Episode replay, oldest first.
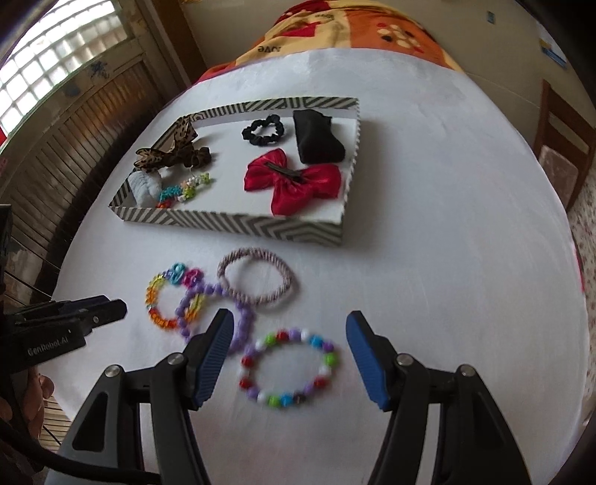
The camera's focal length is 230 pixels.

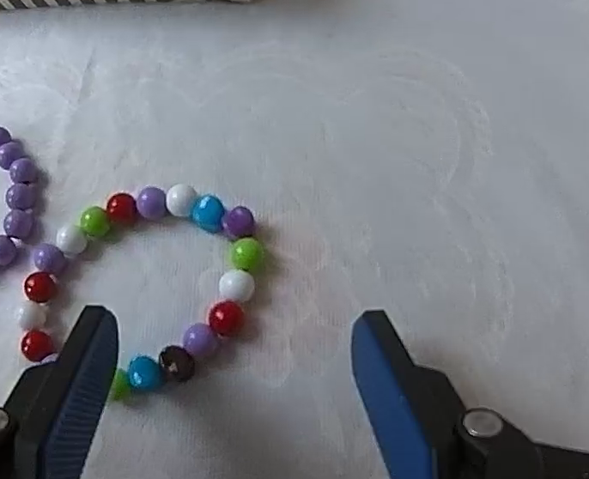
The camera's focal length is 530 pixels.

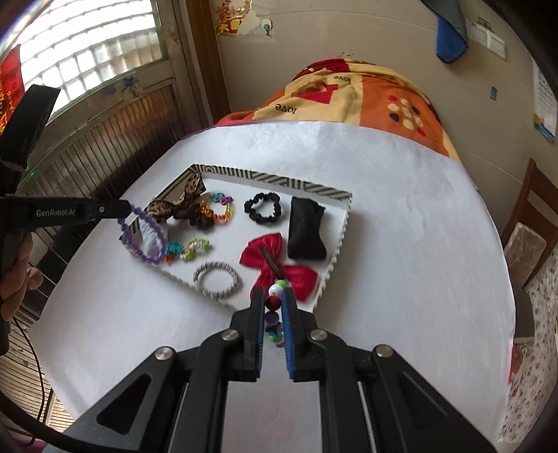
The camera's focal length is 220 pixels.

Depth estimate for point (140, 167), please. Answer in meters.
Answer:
0.572
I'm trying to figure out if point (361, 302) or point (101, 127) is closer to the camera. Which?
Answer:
point (361, 302)
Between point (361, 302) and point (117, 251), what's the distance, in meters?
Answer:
0.414
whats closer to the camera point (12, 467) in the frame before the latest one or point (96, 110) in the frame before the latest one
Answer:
point (12, 467) in the frame before the latest one
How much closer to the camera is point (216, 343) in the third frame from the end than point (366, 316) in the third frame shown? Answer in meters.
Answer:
0.133
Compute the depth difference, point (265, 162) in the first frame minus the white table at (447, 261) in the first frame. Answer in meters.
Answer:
0.071
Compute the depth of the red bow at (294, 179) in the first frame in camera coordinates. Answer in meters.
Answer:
0.220
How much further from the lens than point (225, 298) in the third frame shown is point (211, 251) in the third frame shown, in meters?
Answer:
0.051
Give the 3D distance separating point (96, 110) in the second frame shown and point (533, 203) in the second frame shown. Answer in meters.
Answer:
0.145
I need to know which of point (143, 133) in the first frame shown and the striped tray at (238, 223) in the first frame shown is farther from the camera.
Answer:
point (143, 133) in the first frame shown
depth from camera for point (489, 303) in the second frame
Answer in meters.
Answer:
0.142
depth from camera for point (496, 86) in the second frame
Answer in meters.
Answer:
0.163
